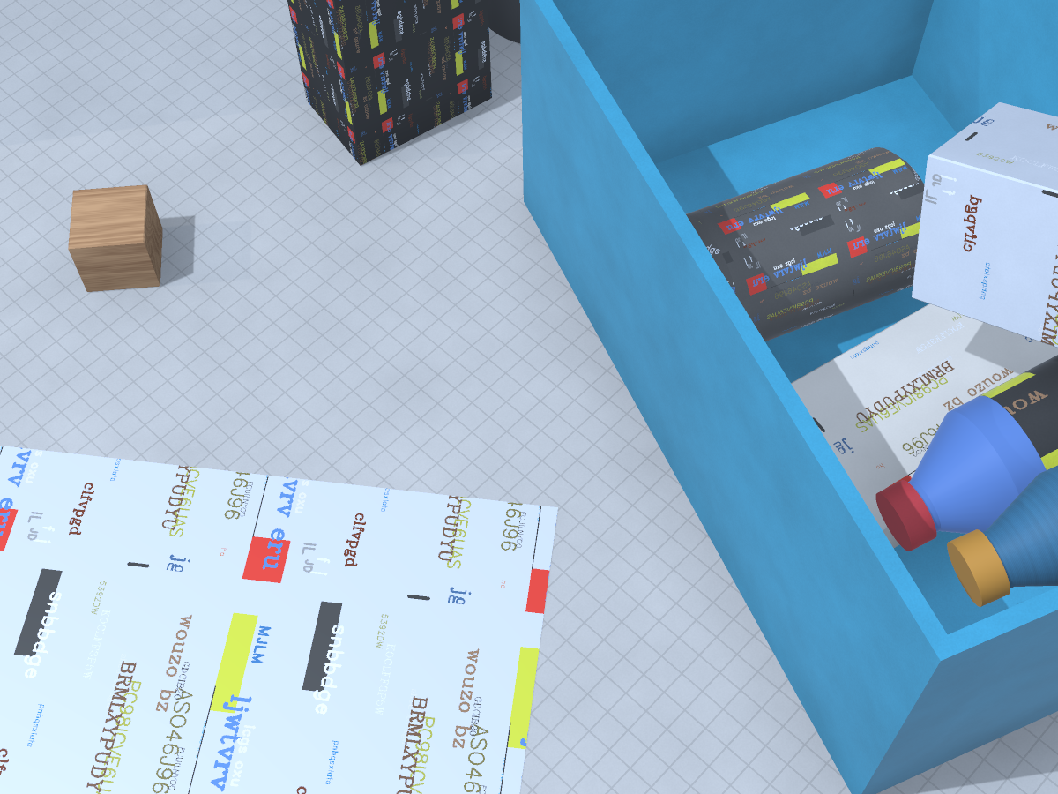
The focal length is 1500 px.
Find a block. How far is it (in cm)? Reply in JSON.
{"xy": [115, 238], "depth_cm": 80.2}
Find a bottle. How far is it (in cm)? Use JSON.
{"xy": [978, 460], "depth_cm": 66.3}
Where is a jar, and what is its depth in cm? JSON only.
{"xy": [817, 240], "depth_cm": 75.4}
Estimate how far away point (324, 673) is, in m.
0.715
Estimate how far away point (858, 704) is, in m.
0.632
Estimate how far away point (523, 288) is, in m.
0.833
